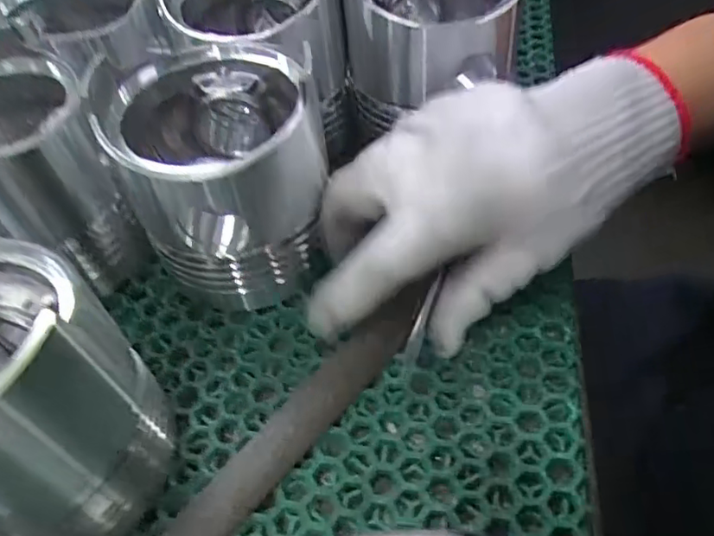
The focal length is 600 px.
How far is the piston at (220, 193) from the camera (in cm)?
26.0
